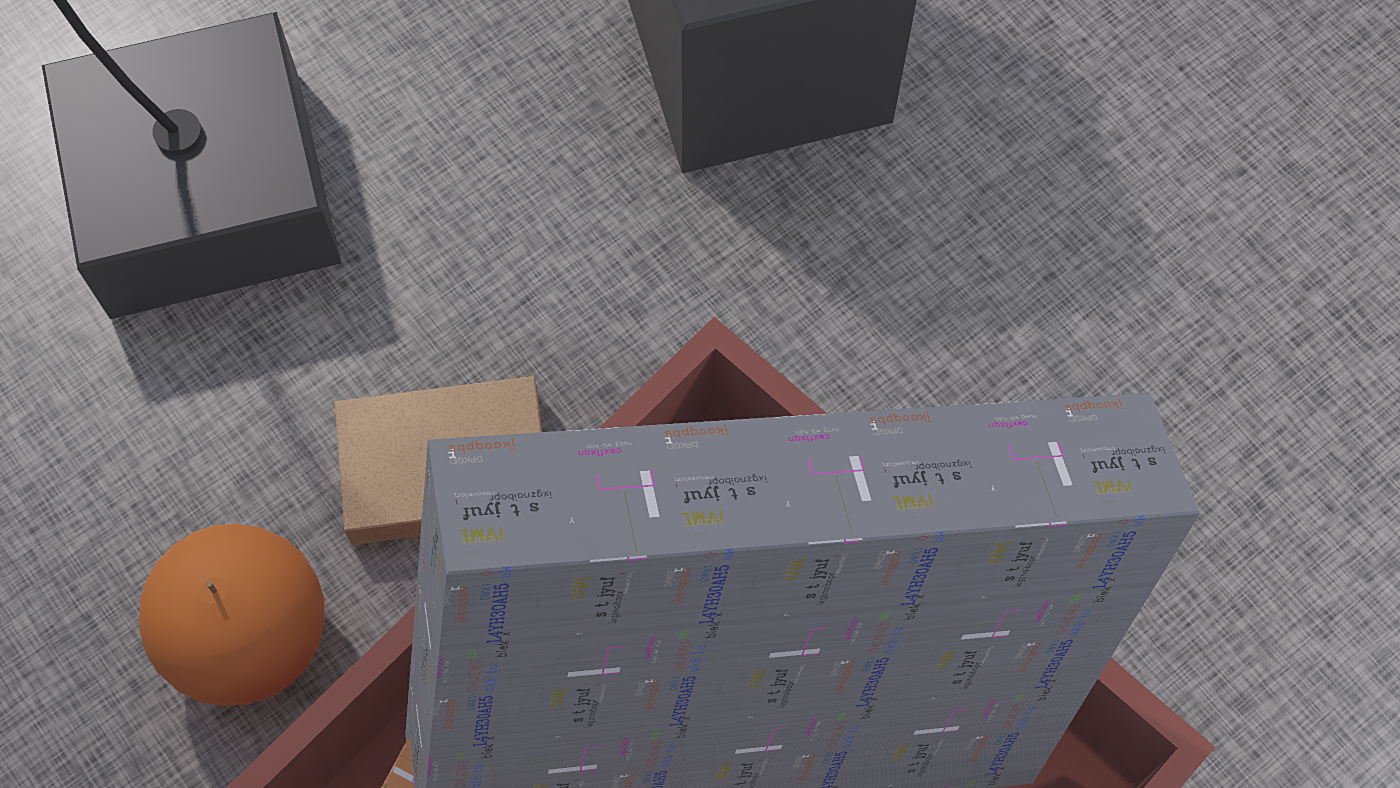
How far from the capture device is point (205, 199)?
3.186ft

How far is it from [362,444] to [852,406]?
0.246 m

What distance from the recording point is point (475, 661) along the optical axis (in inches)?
27.24

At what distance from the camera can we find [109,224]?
3.167ft

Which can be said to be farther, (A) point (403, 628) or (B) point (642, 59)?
(B) point (642, 59)

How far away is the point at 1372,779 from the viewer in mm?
929

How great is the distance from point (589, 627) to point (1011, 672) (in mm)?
189

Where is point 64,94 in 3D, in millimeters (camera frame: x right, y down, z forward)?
(-321, -151, 993)

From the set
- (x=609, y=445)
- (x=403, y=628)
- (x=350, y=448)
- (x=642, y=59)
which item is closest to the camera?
(x=609, y=445)

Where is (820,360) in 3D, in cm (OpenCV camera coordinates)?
(6.2, -1.7, 100.9)

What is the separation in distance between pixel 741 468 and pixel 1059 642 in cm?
16.5

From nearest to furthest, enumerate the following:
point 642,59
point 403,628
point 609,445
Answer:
point 609,445 → point 403,628 → point 642,59

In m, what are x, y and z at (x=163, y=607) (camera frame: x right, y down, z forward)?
(-0.241, 0.096, 0.883)

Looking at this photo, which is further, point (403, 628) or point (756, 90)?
point (756, 90)

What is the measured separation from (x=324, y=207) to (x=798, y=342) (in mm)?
251

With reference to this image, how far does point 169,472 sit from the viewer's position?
98.3 centimetres

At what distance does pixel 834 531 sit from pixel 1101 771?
0.316 meters

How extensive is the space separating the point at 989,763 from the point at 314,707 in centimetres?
29.5

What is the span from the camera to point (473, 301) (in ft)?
3.347

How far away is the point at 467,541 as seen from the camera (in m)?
0.652

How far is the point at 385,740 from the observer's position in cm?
93.0

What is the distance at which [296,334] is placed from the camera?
3.322 feet
